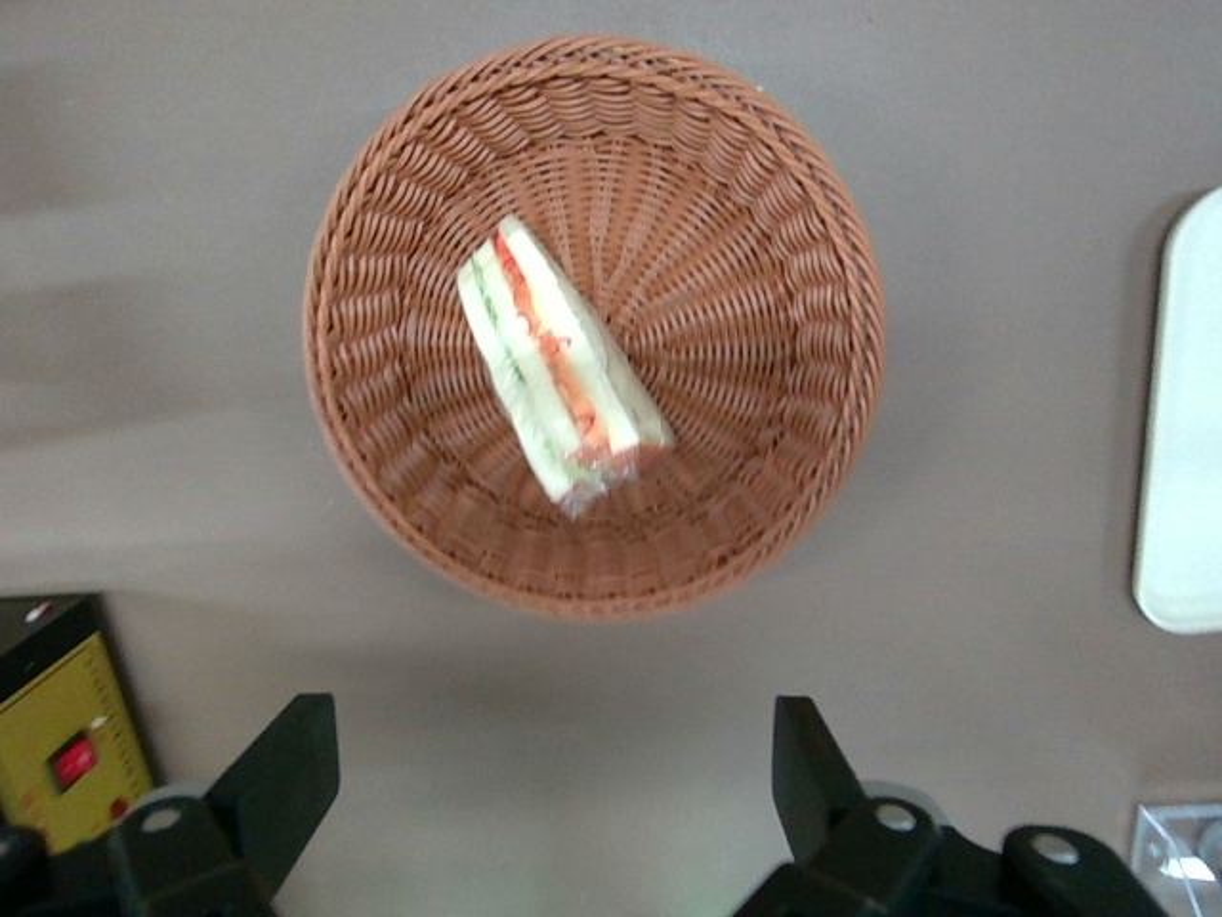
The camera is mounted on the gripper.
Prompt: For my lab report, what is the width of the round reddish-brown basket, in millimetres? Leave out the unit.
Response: 287

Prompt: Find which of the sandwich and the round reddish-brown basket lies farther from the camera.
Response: round reddish-brown basket

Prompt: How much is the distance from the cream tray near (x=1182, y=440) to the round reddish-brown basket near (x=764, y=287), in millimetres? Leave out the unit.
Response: 266

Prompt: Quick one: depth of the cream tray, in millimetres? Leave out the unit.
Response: 430

